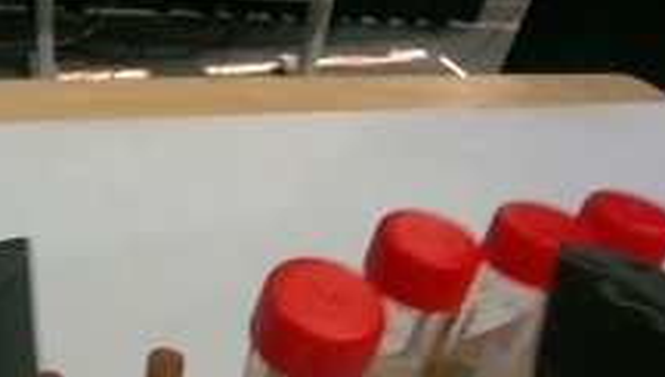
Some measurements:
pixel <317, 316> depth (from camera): 3.6 in
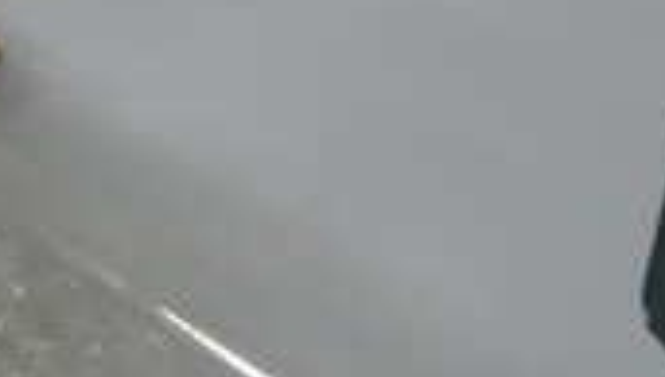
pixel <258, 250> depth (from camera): 11.0 in
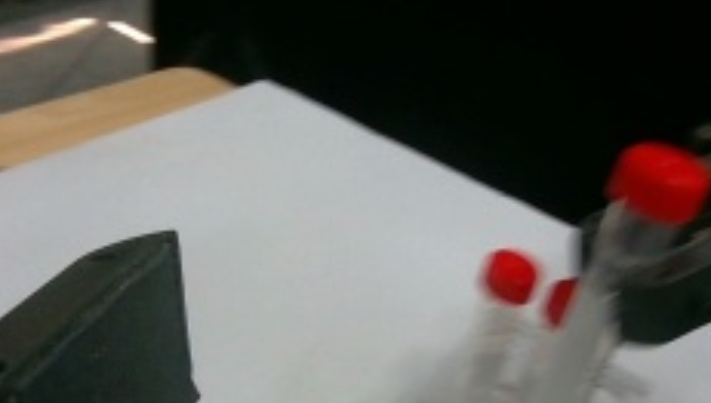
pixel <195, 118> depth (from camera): 21.9 in
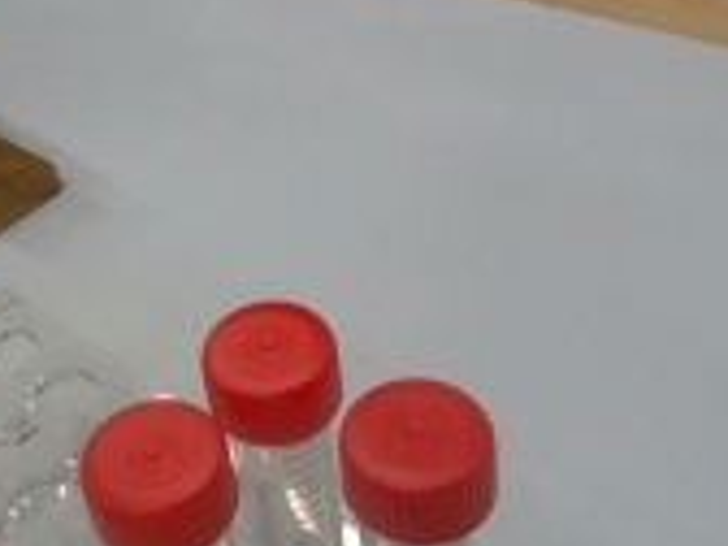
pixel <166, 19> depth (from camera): 20.2 in
